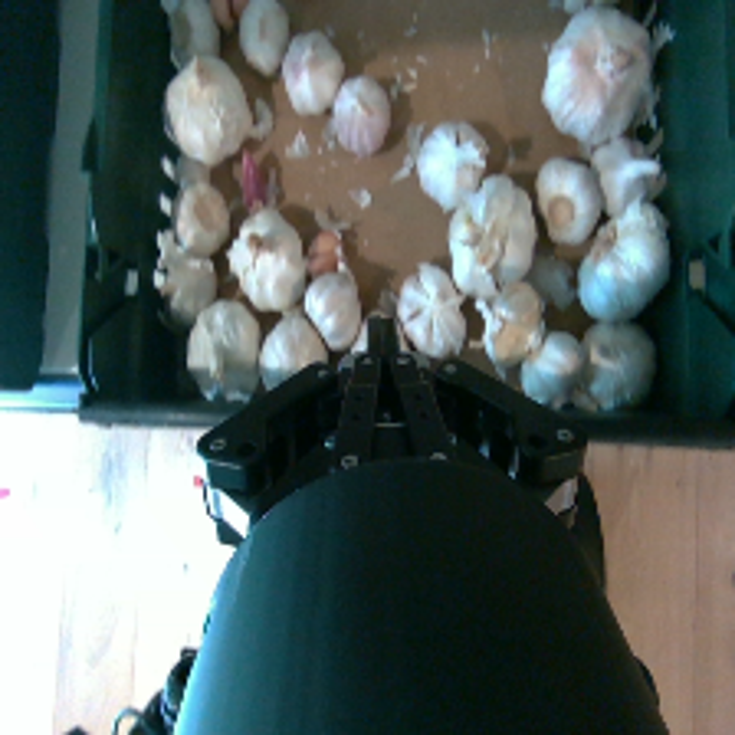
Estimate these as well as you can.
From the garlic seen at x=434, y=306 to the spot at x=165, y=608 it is 802 mm.
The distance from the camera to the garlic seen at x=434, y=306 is 276 mm.
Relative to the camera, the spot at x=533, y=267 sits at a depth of 287 mm.
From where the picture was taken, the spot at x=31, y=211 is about 448 mm away.
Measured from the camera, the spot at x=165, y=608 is 847 mm away.
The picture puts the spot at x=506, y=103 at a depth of 290 mm.
